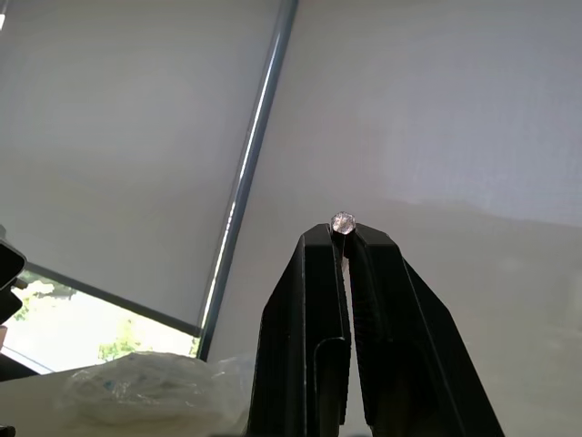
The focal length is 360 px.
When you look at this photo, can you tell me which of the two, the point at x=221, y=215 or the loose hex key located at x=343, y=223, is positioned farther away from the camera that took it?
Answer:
point at x=221, y=215
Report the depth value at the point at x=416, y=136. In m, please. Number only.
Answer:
0.689
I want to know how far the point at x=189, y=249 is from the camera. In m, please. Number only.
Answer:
0.853
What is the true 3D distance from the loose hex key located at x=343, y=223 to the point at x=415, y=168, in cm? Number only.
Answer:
63.8
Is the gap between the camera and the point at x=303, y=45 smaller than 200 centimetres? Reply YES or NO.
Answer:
YES
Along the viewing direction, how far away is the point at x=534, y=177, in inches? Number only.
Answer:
23.3
